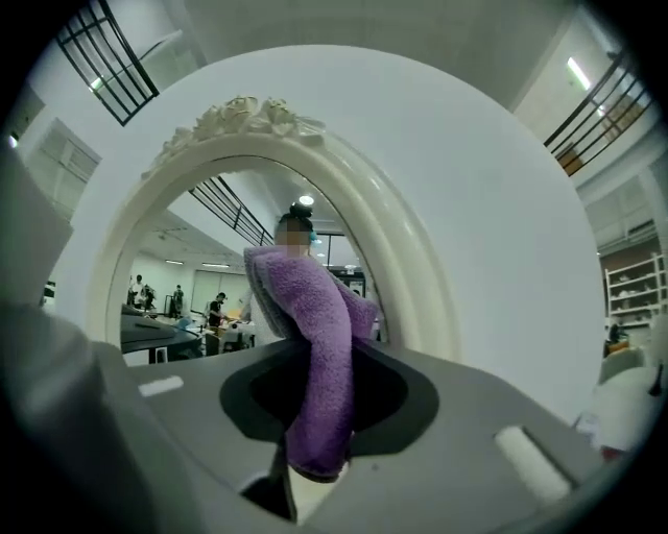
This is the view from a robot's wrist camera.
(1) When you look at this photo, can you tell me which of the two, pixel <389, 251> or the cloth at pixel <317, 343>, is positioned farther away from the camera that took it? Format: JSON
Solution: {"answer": "pixel <389, 251>"}
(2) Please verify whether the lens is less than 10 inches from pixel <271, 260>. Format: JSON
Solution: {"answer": true}
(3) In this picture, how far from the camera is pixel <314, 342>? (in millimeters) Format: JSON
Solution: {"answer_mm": 90}
